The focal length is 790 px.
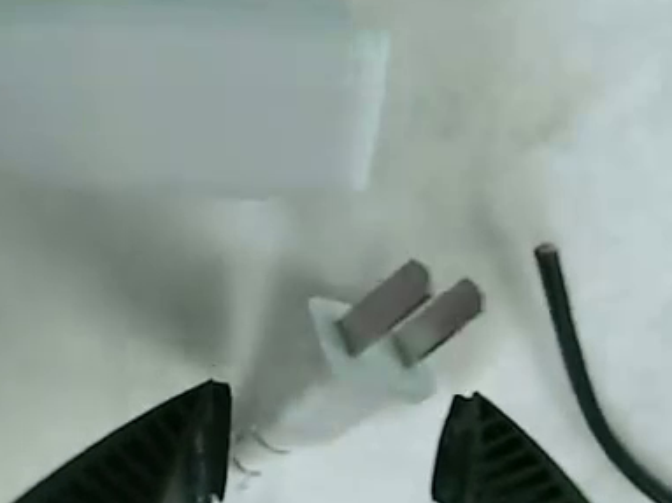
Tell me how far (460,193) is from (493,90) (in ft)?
0.06

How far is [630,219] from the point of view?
0.14m

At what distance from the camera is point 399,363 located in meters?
0.12

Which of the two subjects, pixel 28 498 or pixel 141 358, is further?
pixel 141 358

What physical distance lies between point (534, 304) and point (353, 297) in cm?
3.1

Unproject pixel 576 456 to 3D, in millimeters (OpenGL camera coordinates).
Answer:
(44, -38, -152)

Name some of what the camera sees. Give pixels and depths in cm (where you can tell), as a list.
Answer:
- two-prong plug (383, 344): 12.1 cm
- white outlet block (146, 81)

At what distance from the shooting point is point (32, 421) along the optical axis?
13.9 cm

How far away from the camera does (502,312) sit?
0.14m

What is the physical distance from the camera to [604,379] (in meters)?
0.15

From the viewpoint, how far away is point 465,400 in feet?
0.40

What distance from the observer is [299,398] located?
4.89 inches

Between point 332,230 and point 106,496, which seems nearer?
point 106,496

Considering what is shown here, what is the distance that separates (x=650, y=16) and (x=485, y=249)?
0.142 feet

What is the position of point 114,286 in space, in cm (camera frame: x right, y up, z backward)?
(-3.7, -0.6, -13.2)

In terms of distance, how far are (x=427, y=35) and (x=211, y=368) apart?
0.07 m

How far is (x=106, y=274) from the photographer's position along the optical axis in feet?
0.43

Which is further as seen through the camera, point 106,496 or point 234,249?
point 234,249
